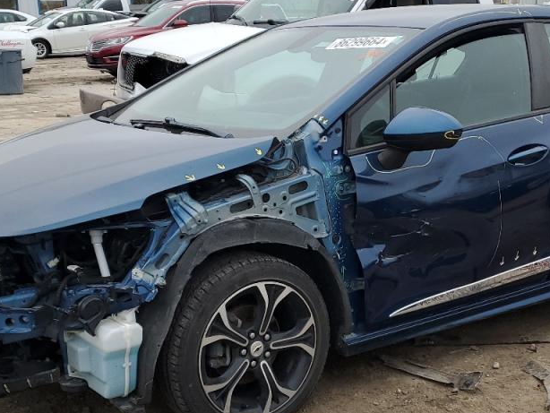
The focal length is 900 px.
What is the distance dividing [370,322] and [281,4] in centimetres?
663

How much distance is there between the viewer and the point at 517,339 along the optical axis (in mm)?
4604

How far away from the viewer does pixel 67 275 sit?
3325 millimetres

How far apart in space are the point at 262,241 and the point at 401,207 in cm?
68

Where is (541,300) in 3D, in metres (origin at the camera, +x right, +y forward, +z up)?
(1.32, 4.39, -0.47)

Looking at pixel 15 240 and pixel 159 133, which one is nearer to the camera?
pixel 15 240

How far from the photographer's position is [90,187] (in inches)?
134

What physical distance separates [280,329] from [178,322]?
1.69ft

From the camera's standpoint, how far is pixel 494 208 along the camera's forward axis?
4053 mm

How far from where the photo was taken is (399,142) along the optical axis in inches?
144

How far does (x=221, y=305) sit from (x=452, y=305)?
3.96ft

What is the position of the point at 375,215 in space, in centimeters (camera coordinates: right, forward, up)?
(42, 375, -4)

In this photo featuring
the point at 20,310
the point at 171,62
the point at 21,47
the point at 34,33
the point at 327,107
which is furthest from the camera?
the point at 34,33

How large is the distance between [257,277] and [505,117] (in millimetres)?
1548

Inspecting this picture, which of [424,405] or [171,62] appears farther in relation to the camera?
[171,62]

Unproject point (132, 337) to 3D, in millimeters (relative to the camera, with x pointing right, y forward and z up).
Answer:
(-512, 3238, -470)

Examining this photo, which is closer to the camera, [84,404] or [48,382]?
[48,382]

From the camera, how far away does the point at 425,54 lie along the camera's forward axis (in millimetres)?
4102

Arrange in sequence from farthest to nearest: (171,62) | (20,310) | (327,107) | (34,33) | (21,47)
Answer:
(34,33)
(21,47)
(171,62)
(327,107)
(20,310)

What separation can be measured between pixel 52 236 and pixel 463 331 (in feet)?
7.74

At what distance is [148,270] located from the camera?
10.8 feet

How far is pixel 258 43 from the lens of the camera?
198 inches

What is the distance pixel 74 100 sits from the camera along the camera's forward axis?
53.4ft
